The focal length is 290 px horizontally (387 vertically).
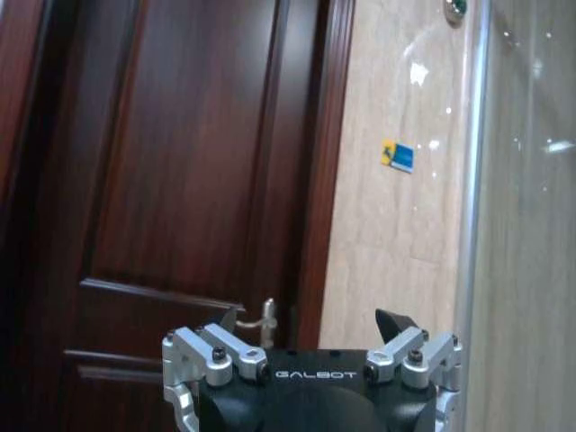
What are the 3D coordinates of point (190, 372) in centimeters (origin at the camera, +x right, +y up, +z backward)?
(-5.3, -5.9, -15.0)

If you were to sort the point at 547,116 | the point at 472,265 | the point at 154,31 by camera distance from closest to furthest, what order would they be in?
1. the point at 154,31
2. the point at 472,265
3. the point at 547,116

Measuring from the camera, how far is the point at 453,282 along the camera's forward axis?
98.9 cm

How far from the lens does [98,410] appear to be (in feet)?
2.433

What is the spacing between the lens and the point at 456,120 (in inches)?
41.14

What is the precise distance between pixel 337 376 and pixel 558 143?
1508mm

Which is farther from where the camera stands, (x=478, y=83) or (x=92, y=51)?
(x=478, y=83)

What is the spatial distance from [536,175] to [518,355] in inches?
20.79

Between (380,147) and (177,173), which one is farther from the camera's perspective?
(380,147)

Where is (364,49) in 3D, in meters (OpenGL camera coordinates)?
(0.227, 0.414, -0.935)

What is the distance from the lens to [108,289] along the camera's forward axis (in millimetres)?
761

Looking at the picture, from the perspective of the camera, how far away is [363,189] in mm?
906

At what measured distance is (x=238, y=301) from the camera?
862 mm

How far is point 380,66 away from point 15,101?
0.957 metres

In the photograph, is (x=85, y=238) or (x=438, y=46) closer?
(x=85, y=238)

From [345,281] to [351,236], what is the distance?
0.103 metres

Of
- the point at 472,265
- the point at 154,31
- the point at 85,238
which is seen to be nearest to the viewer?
the point at 85,238

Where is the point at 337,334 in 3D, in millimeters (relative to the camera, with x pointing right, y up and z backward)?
(129, -248, -845)

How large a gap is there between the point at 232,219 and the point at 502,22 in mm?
1165

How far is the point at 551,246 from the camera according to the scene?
3.726 ft

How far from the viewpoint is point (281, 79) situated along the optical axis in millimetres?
944

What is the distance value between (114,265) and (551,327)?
4.940 feet

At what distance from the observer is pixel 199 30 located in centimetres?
87.1
